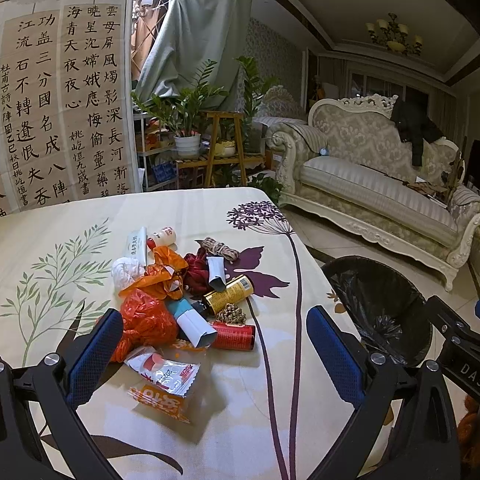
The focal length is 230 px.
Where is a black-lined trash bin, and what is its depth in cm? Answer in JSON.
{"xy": [384, 304], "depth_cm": 39.0}
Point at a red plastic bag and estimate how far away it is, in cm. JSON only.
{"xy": [148, 324], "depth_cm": 17.2}
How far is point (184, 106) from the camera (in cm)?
107.3
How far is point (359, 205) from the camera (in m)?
1.297
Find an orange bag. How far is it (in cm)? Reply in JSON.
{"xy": [158, 280], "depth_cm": 20.4}
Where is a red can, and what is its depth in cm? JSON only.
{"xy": [234, 337], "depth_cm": 18.5}
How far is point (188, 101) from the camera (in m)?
1.055
